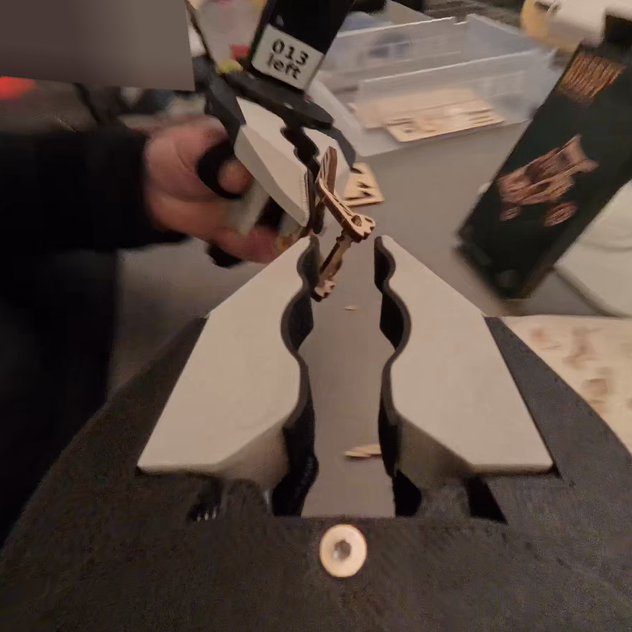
Does the spot at pixel (332, 175) or the spot at pixel (490, 104) sit farther from the camera?

the spot at pixel (490, 104)

If you stretched a string from the spot at pixel (157, 314) straight to the spot at pixel (70, 133), how long would it be? Round it.

approx. 6 inches

Is the spot at pixel (157, 314) nearer the camera than the spot at pixel (67, 204), or is it the reverse?

the spot at pixel (67, 204)

At what distance from the camera does the spot at pixel (70, 133) appear? Round it.

approx. 11 inches

How far off is the spot at pixel (299, 308) from whoever took this picture? Round it.

approx. 4 inches

